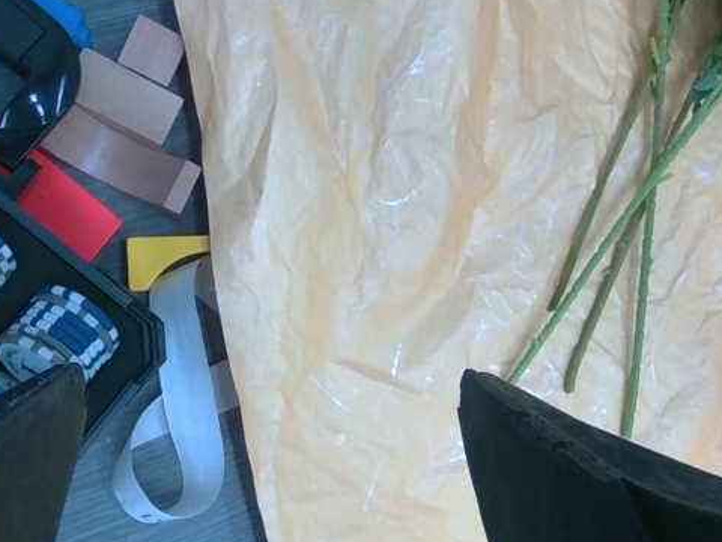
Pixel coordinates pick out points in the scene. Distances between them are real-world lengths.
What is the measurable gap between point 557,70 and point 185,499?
0.31 m

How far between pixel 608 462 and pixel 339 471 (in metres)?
0.26

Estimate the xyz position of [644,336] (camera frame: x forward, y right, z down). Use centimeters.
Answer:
(41.1, 16.8, 4.0)

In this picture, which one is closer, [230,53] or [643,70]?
[230,53]

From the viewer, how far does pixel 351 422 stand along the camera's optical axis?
1.105 ft

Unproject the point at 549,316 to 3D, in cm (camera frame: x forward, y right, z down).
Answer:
(39.0, 10.7, 2.7)

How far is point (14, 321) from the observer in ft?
0.80

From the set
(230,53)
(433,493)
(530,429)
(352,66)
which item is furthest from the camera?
(433,493)

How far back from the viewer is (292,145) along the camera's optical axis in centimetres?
30.3

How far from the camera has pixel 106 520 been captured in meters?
0.30

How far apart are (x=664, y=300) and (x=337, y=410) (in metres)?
0.22

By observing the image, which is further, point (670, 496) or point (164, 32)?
point (164, 32)

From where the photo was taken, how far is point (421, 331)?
358 mm

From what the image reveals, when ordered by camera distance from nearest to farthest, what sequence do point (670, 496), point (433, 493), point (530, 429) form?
point (670, 496) → point (530, 429) → point (433, 493)

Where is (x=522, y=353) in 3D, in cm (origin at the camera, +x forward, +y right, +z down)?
(38.3, 9.1, 4.7)

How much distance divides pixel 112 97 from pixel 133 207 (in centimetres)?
5.2

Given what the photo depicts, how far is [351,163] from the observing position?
0.32 meters

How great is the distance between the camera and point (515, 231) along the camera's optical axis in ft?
1.25

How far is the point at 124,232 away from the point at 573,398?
271 mm

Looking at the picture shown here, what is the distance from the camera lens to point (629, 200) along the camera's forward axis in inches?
16.02

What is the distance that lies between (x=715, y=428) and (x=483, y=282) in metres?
0.19

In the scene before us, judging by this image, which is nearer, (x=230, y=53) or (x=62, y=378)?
(x=62, y=378)

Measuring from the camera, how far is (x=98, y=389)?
0.26 m
